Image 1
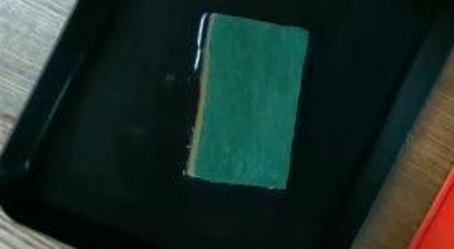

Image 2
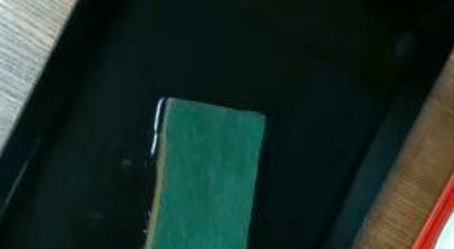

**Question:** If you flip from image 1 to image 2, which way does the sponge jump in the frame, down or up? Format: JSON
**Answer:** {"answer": "down"}

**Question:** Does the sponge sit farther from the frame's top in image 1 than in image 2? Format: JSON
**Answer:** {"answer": "no"}

